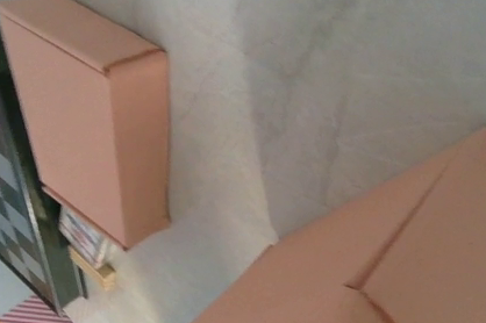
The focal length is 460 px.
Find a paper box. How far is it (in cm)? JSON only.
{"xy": [92, 80], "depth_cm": 25.3}
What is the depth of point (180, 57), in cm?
26.1
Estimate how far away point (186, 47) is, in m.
0.253
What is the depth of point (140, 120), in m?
0.279
